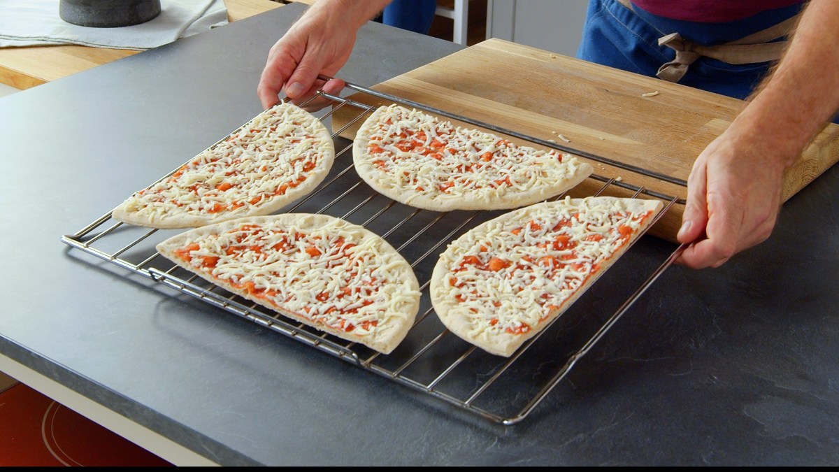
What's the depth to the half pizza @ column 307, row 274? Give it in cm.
104.2 centimetres.
